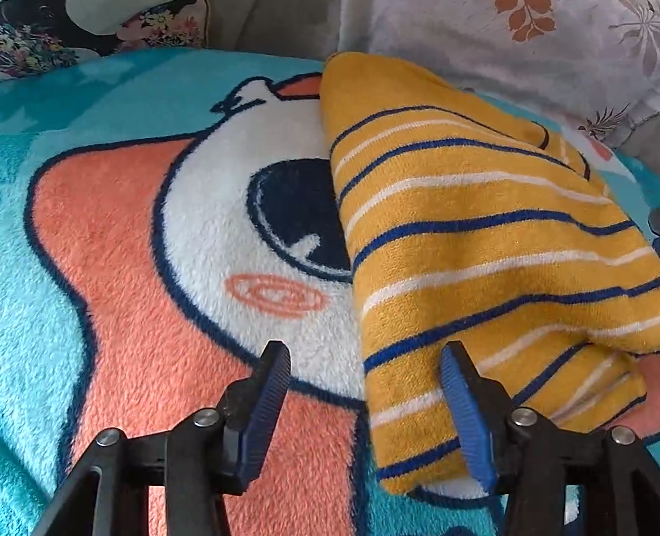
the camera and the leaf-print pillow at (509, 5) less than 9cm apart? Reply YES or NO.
NO

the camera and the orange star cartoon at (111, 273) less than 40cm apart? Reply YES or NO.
YES

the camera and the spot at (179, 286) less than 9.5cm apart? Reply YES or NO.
NO

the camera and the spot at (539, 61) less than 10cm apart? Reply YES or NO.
NO

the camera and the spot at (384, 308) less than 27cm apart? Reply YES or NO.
YES

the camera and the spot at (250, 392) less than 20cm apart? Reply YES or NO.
YES

